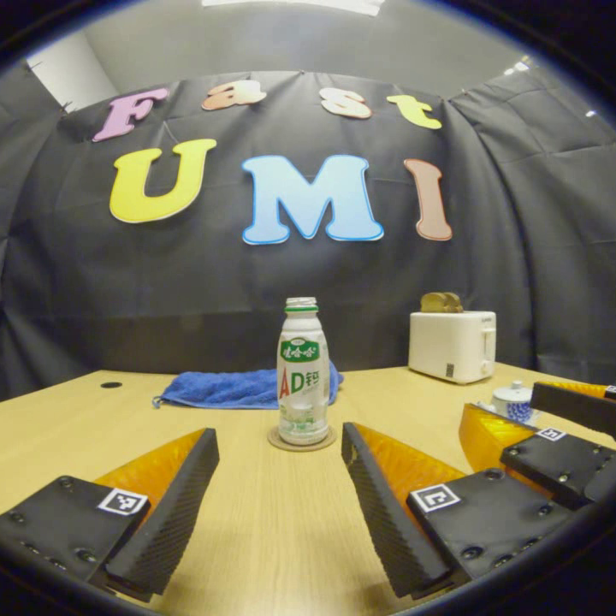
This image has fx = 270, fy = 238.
### If the white drink bottle at (301, 376) slides right in the image, does the sideways gap between it and the white toaster get smaller?
Yes.

### Should I tell a person facing the camera to turn to their left from the white drink bottle at (301, 376) to find the white toaster?
Yes.

